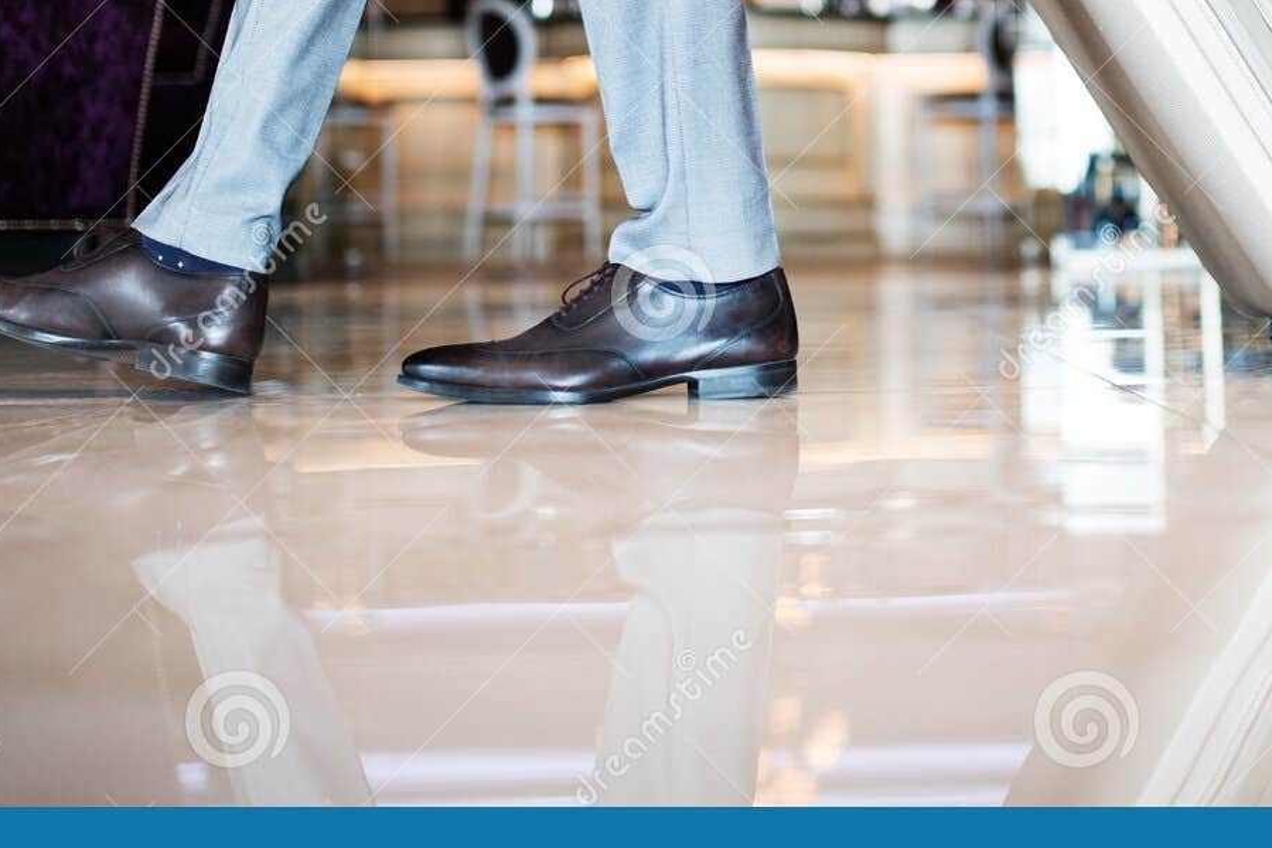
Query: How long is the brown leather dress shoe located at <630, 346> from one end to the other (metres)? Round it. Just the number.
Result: 0.3
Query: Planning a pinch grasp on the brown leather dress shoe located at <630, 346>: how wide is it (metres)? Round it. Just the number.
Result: 0.1
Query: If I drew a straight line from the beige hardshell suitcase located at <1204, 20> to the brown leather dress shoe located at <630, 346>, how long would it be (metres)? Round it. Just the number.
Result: 0.5
